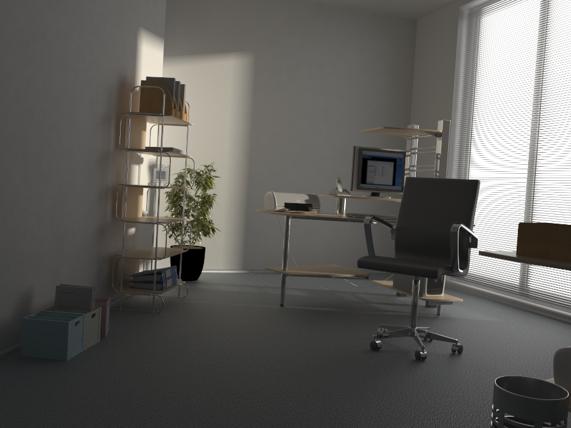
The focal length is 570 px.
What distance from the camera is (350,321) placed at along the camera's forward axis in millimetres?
4038

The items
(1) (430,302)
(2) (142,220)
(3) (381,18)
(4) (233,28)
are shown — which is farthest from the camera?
(3) (381,18)

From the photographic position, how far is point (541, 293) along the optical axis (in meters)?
4.77

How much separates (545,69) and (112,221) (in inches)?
153

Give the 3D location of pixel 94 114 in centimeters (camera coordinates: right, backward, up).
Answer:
(-124, -371, 65)

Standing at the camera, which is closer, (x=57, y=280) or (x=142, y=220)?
(x=57, y=280)

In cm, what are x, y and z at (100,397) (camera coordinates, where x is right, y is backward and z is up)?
(-77, -238, -77)

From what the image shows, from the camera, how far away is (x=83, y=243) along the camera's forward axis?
3.67m

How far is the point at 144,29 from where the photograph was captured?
4.45 meters

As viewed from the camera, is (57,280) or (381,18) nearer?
(57,280)

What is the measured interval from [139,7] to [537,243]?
3.52 metres

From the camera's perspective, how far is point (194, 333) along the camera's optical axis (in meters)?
3.47

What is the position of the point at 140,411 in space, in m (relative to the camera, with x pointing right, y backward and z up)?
(-0.57, -2.26, -0.78)

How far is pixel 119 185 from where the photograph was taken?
164 inches

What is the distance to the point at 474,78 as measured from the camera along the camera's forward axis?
19.3 ft

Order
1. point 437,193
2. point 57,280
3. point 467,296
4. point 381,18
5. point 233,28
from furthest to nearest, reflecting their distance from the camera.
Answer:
point 381,18 > point 233,28 > point 467,296 > point 437,193 > point 57,280

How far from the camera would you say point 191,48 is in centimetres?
577

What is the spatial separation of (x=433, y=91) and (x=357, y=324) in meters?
3.36

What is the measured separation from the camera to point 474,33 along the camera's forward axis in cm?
578

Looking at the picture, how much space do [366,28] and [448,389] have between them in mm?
4743

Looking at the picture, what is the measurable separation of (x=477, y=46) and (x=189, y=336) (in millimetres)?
4213

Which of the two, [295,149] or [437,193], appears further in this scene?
[295,149]

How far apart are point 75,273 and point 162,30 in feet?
7.60
